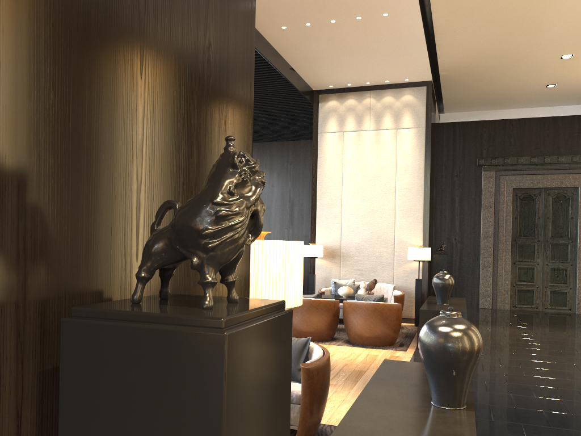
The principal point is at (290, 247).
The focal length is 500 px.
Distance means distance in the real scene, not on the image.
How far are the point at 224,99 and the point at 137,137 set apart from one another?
37cm

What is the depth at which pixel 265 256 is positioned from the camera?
4.91ft

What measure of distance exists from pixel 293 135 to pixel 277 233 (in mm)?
2475

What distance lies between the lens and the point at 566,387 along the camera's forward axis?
15.8 feet

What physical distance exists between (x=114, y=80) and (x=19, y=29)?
0.19 meters

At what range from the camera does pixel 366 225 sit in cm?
898

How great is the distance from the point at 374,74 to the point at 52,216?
8.36m

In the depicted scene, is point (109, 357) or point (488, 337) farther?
point (488, 337)

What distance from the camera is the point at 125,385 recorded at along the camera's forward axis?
0.62 meters

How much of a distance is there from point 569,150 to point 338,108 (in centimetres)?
525

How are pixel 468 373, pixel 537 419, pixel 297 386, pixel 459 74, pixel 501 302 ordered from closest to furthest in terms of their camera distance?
pixel 468 373 < pixel 297 386 < pixel 537 419 < pixel 459 74 < pixel 501 302

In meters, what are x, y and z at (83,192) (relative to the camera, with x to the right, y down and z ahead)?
(-0.31, -0.08, 0.76)

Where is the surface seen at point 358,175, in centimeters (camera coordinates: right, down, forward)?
(123, -130, 903)

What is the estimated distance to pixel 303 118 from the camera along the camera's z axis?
1035 centimetres

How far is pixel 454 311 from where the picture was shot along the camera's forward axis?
249 centimetres

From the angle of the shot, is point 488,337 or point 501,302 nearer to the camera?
point 488,337

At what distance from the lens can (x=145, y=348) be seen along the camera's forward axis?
610mm

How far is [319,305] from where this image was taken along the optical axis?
22.0 feet

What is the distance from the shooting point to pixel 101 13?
2.59ft

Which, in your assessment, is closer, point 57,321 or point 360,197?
point 57,321

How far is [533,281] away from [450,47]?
576 centimetres

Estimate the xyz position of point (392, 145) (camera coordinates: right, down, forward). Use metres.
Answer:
(1.79, -1.80, 8.83)

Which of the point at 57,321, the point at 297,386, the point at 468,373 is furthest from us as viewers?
the point at 297,386
